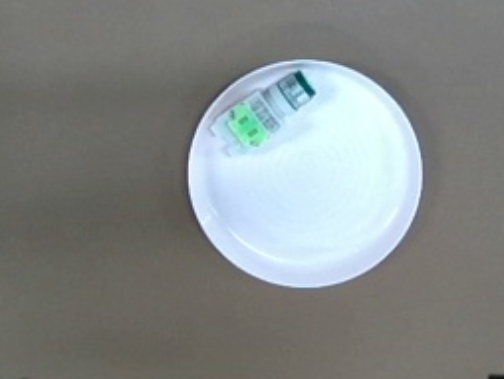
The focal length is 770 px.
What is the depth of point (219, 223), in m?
0.622
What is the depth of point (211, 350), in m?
0.651
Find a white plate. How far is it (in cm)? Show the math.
Location: (308, 199)
Endpoints: (187, 174), (421, 174)
Apparent size = 421 - 187 = 234 px
Physical size ≈ 18.5 cm
Distance = focal length · physical size / apparent size = 770 · 18.5 / 234 = 60.9 cm
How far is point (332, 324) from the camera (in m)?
0.645
